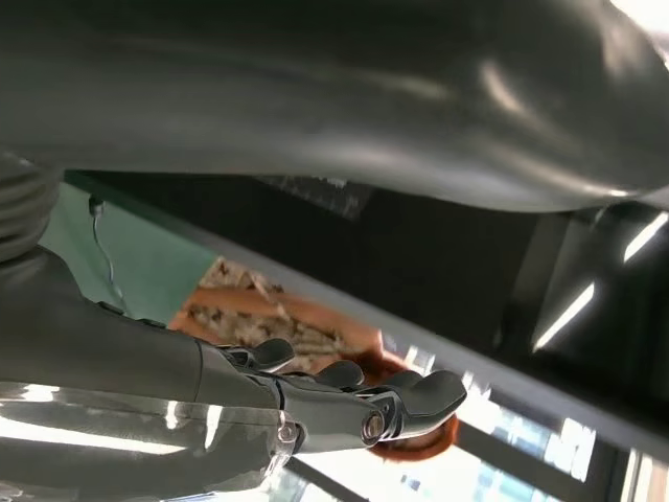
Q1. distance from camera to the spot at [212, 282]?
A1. 112.0cm

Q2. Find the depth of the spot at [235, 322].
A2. 111.1cm

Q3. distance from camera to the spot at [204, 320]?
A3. 111.8cm

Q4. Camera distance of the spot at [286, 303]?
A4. 110.8cm

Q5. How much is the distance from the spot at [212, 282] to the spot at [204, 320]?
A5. 9.5cm

